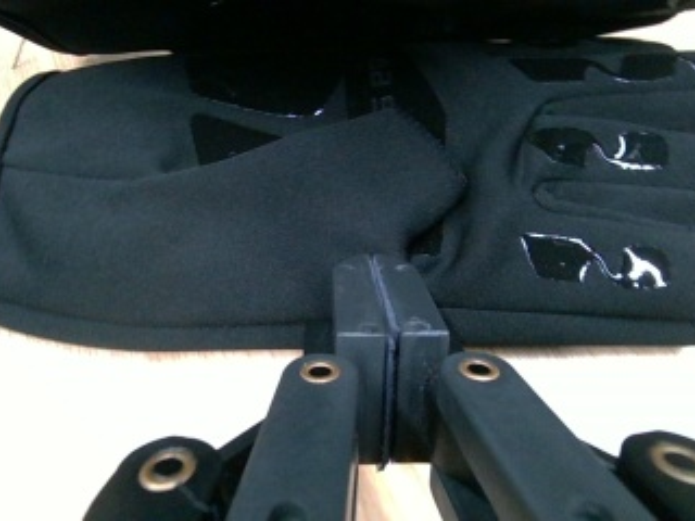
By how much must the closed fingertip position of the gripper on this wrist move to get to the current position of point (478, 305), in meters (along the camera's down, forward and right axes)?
(0.004, 0.001, 0.026)

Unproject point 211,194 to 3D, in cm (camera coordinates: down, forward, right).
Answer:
(-1.7, 12.3, -3.6)

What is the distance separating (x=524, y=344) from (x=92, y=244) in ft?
0.35

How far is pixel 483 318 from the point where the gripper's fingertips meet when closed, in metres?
0.03

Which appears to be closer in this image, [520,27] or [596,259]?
[596,259]

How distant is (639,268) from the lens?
4.52 inches

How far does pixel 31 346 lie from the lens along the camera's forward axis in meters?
0.11

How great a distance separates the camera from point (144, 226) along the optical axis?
0.12m

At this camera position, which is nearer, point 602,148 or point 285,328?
point 285,328

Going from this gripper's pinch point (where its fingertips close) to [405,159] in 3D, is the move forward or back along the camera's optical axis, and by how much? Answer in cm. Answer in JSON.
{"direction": "forward", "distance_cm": 2.2}

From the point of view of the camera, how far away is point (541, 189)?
0.13 metres

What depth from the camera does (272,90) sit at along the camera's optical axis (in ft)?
0.52

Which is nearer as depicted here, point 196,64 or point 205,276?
point 205,276

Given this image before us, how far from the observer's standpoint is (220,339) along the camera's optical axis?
0.11m

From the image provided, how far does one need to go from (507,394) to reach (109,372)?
8.7 centimetres

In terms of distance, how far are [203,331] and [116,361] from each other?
2.1 cm

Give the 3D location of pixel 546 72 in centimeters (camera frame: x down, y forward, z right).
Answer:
(-6.5, 16.4, 6.8)

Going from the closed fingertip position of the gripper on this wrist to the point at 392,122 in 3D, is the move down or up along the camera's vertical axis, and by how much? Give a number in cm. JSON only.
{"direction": "up", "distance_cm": 4.8}

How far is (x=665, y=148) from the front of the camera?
14.4 centimetres

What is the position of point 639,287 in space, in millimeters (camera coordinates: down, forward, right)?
(6, 112, 68)

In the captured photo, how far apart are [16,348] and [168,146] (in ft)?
0.23

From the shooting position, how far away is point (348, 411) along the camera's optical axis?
60 mm

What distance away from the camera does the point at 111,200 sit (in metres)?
0.12

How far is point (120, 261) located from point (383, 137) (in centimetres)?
7.9

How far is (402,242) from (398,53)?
0.08 metres

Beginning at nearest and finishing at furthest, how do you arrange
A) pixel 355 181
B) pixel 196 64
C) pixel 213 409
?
pixel 213 409, pixel 355 181, pixel 196 64

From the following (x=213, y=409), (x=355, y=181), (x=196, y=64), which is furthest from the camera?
(x=196, y=64)
